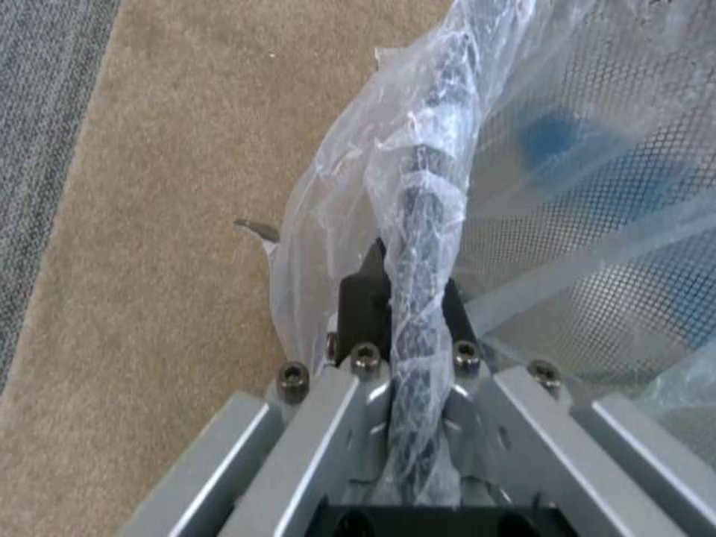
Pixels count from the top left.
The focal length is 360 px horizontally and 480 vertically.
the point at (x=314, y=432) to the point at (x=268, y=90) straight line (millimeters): 399
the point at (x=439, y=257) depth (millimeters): 103
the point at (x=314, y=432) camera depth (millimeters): 76
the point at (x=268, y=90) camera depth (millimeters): 418
